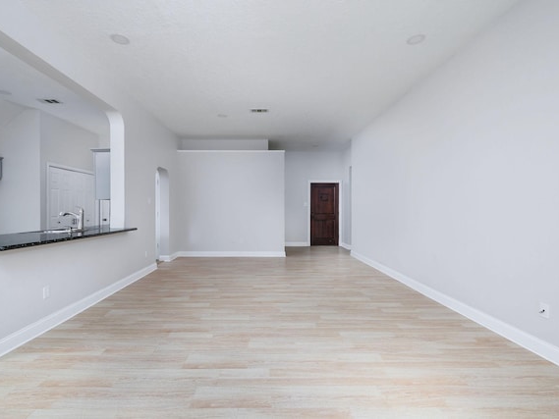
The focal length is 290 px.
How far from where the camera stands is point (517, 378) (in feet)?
6.21

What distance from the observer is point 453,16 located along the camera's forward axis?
2.55 metres

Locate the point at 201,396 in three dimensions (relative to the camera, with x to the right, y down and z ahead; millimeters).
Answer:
(-463, 1123, 1749)

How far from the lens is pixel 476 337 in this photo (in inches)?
98.8

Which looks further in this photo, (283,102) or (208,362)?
(283,102)

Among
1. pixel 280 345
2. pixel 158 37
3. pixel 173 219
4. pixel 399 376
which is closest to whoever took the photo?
pixel 399 376

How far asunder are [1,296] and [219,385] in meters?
1.88

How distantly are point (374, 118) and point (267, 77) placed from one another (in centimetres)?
260

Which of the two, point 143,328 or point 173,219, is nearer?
point 143,328

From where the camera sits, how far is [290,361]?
2134 mm

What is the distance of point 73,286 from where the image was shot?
3.17m

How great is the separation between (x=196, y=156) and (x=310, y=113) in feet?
10.3

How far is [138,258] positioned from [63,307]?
1811 millimetres

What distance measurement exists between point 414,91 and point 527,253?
2693 millimetres

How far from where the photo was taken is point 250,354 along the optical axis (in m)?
2.24

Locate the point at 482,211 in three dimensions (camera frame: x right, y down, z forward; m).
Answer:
(1.98, 0.02, 2.76)

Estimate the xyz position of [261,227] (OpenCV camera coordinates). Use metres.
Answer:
(-0.43, 0.43, 7.09)

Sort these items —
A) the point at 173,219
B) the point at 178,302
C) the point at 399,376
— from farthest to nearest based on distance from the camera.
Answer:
the point at 173,219
the point at 178,302
the point at 399,376

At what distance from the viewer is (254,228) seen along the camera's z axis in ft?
23.3

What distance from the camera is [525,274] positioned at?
2308mm

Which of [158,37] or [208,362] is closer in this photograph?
[208,362]

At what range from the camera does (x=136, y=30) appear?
2845mm

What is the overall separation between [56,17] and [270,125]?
3775 mm
